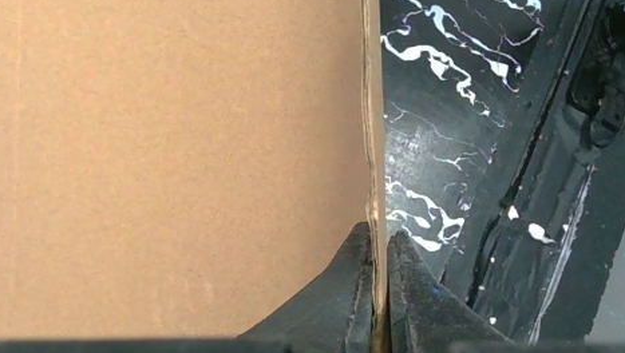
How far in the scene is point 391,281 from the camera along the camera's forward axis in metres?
0.107

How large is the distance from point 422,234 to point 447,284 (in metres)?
0.050

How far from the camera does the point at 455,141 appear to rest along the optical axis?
0.506 m

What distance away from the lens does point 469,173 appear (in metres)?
0.505

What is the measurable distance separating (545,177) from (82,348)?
1.757 feet

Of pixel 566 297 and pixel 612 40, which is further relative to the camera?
pixel 612 40

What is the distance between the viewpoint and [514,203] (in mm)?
511

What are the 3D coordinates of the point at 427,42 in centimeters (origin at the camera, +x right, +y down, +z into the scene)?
(10.5, -12.2, 51.3)

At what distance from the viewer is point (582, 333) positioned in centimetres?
50.3

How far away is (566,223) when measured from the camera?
51.7cm

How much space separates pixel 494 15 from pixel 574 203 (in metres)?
0.195

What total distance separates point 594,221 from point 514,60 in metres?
0.171

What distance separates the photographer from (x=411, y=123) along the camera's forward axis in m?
0.500

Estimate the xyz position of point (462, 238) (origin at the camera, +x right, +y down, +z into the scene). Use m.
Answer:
(0.132, 0.055, 0.497)

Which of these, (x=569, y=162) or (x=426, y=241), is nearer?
(x=426, y=241)

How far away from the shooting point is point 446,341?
0.076 m

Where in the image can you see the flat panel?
(129, 84)
